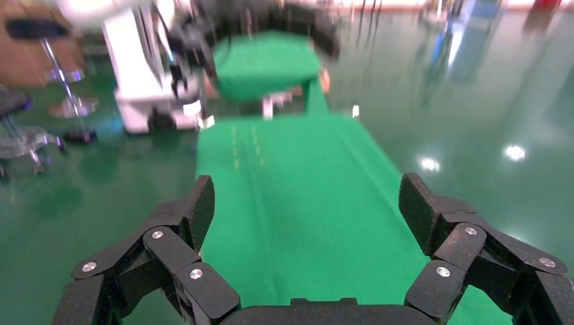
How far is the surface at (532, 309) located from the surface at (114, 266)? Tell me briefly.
~0.123 metres
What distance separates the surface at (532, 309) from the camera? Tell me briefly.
Somewhere near 0.084 metres.
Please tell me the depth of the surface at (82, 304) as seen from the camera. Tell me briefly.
I'd say 0.074 metres.
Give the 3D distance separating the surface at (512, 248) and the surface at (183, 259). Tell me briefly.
About 0.103 metres.
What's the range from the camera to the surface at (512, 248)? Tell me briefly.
That's 0.093 metres.
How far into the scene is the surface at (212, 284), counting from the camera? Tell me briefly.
Somewhere near 0.078 metres.
